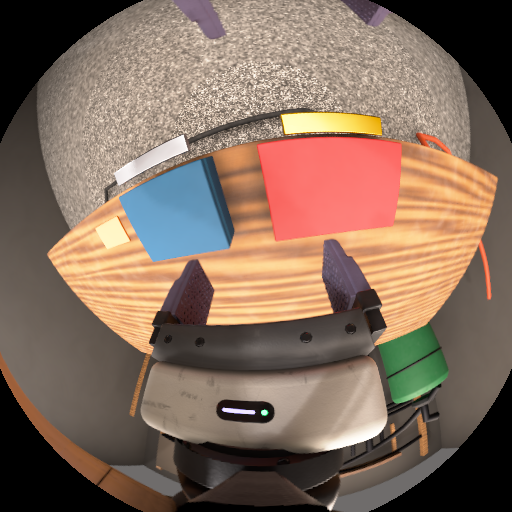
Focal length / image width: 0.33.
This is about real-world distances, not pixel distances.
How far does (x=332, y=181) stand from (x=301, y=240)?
0.401ft

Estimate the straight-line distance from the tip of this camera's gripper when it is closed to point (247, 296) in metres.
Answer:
0.244

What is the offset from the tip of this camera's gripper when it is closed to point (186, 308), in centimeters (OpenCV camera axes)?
(-5.0, 2.4, -3.2)

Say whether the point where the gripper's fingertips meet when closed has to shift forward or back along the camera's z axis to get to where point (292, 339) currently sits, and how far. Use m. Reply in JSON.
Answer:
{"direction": "back", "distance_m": 0.075}

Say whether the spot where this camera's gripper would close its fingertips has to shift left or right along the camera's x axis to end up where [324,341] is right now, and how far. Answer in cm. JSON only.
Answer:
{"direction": "right", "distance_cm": 2.0}

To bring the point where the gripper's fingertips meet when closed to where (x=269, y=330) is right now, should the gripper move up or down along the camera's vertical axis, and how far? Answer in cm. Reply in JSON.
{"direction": "down", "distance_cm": 1.9}

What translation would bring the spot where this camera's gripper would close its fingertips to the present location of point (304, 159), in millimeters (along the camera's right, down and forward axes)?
(45, -109, 18)

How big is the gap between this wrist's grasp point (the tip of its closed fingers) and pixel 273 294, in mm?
236

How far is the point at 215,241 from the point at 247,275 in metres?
0.125

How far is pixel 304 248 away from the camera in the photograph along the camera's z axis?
278mm

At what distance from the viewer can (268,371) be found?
0.163 ft

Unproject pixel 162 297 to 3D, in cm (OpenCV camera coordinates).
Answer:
(-24.5, 10.9, 38.5)

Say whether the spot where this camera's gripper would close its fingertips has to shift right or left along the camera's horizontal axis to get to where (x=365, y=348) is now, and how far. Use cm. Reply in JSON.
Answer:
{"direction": "right", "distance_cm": 3.4}

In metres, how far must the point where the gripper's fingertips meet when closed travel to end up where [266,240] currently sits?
0.145

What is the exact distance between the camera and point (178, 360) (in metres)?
0.056

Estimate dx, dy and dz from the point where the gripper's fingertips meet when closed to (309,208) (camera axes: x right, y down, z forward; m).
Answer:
(0.057, -0.065, 0.052)

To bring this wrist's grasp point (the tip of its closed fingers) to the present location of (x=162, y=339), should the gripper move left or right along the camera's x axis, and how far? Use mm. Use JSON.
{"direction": "left", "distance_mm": 50}

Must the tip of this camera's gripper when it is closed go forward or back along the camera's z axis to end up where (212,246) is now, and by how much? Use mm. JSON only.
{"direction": "forward", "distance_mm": 89}

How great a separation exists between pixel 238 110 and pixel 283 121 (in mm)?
927

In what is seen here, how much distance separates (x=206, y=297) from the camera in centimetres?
13.0
